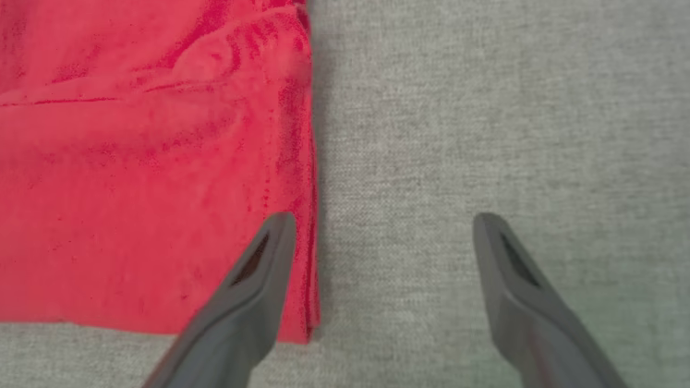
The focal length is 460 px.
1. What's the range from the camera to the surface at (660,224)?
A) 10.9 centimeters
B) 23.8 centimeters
A)
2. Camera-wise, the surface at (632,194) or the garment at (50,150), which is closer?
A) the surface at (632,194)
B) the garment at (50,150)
A)
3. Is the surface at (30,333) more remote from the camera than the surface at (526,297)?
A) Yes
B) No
A)
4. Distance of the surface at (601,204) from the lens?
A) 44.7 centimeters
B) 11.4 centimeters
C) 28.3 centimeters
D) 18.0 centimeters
B)
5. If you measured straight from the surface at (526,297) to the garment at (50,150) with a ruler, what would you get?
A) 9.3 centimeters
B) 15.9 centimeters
B)
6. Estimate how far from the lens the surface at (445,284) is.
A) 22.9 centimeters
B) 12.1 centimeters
B)
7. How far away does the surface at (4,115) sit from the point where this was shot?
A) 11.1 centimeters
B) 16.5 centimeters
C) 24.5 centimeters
B)
